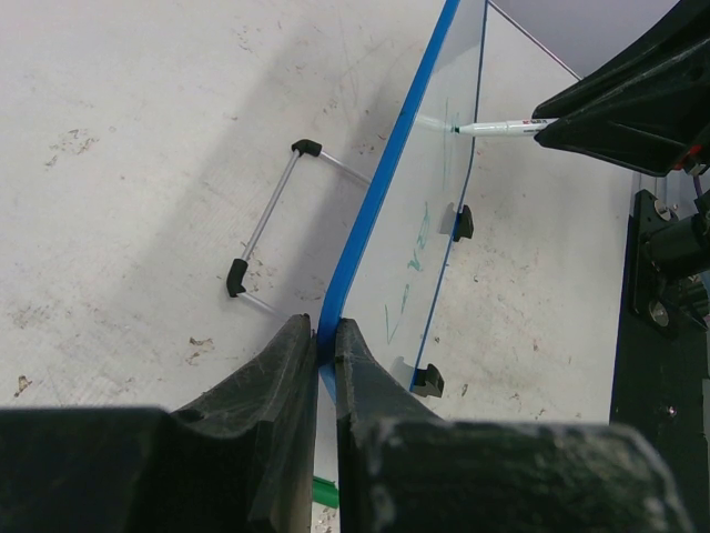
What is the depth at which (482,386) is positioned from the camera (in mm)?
392

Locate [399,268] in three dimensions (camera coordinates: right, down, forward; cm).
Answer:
(2.1, 0.1, 22.3)

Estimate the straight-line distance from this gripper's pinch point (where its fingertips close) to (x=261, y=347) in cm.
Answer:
18.4

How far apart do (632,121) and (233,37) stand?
0.319 m

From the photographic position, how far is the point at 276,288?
1.124 ft

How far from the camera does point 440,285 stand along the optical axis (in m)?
0.412

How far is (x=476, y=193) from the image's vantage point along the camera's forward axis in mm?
482

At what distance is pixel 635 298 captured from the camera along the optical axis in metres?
0.525

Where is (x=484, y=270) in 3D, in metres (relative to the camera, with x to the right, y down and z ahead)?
(0.119, 0.004, 0.445)

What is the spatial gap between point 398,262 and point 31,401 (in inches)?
8.27

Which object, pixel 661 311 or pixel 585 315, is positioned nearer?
pixel 585 315

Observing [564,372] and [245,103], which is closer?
[245,103]

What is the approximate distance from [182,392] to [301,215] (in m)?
0.159

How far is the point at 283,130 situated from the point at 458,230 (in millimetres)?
177

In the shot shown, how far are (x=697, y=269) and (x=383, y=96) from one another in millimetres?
394

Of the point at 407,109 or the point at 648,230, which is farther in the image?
the point at 648,230

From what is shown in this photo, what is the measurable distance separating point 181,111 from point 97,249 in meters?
0.130

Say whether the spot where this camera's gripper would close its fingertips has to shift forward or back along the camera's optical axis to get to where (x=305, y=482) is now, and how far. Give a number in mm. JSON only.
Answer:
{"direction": "back", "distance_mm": 44}

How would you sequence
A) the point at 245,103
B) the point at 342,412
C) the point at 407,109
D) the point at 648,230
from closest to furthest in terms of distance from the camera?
the point at 342,412, the point at 407,109, the point at 245,103, the point at 648,230

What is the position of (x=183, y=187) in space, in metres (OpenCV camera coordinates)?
(-0.122, -0.057, 0.339)

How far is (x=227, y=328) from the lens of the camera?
315mm

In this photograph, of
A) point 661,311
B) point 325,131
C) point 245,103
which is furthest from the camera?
point 661,311

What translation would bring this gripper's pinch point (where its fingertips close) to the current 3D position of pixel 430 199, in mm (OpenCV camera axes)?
(51, -56, 118)

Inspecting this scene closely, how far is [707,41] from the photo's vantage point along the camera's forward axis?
9.99 inches

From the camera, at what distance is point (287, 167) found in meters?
0.386

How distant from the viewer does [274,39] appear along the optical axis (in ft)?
1.430

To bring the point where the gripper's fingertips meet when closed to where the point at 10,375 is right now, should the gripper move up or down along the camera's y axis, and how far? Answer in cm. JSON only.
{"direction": "down", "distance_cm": 4.0}
